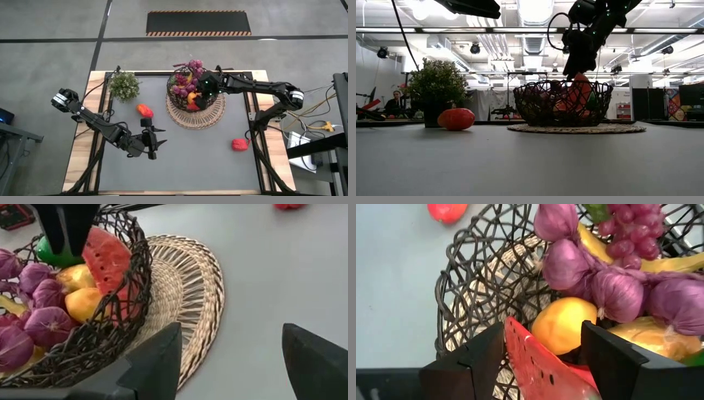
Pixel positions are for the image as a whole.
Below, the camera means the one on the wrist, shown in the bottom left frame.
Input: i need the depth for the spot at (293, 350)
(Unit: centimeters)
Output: The spot at (293, 350) has a depth from the camera of 9.0 cm.
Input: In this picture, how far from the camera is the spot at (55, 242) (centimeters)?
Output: From the lens, the spot at (55, 242) is about 34.4 cm away.
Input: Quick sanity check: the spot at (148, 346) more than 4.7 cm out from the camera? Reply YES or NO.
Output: YES
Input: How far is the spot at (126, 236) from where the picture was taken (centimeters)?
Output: From where the picture was taken, the spot at (126, 236) is about 46.7 cm away.
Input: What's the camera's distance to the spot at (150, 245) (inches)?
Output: The depth of the spot at (150, 245) is 21.3 in.
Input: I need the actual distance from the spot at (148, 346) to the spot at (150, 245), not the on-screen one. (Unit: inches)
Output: The vector from the spot at (148, 346) to the spot at (150, 245) has a length of 18.7 in.
